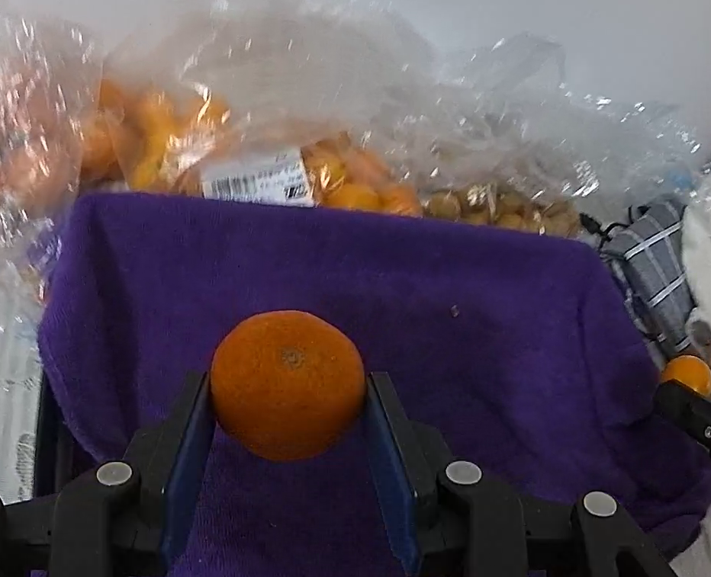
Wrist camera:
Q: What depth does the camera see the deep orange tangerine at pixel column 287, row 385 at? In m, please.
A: ~0.106 meters
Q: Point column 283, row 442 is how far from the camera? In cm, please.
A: ~10.8 centimeters
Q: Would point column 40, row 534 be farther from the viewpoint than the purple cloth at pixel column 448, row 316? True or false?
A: False
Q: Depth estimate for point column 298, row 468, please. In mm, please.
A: ~180 millimeters
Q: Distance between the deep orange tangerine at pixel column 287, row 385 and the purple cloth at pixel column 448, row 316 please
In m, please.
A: ~0.173 meters
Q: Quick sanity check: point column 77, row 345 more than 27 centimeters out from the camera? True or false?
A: False
